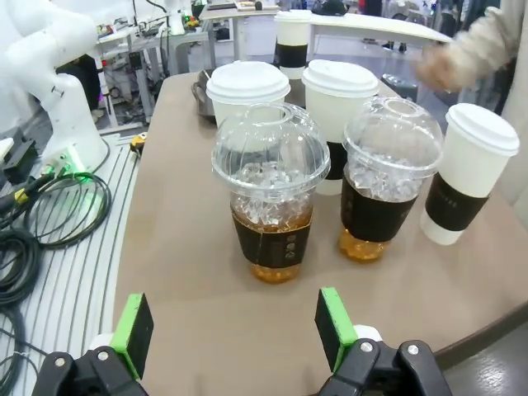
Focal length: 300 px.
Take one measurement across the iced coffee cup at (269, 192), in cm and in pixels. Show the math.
Actual size ≈ 8.1 cm
Endpoints: (230, 206), (327, 172)
Apparent size = √((327 − 230)² + (206 − 172)²) = 103 px
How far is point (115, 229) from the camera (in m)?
0.554
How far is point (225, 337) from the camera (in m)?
0.263
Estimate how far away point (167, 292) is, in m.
0.299
